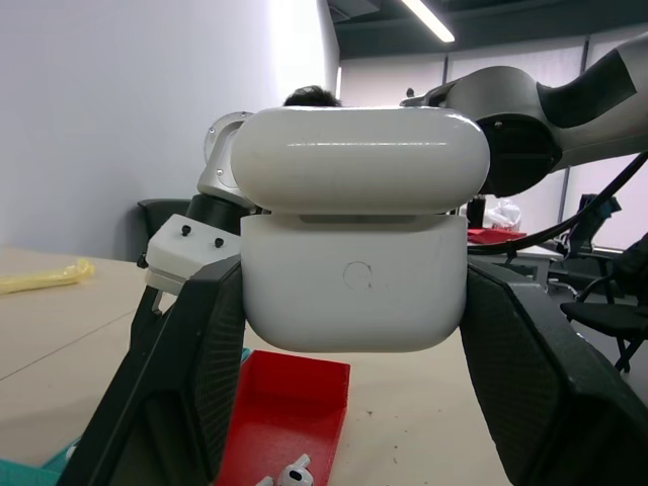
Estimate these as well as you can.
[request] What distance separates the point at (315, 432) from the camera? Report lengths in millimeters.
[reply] Approximately 259 millimeters.
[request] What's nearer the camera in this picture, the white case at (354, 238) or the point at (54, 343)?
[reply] Closer: the white case at (354, 238)
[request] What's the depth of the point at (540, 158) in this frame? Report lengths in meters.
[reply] About 0.272 meters.
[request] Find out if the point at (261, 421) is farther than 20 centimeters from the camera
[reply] yes
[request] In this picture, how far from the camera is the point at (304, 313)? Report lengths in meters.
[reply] Its depth is about 0.087 meters.
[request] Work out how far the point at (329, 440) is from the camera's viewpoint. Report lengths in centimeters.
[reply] 25.2 centimeters, roughly.
